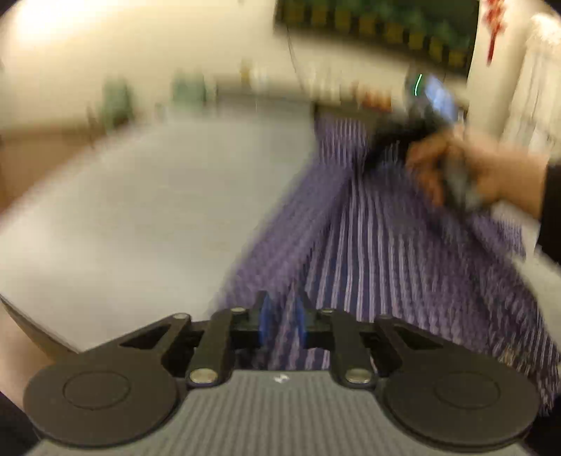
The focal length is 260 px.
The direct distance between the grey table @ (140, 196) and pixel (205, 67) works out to 178.1 cm.
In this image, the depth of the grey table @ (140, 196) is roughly 38.0 cm.
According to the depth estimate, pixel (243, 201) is 39.3 cm from the camera.
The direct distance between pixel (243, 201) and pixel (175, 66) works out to 195.4 cm.
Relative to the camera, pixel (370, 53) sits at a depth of 141.0 cm.
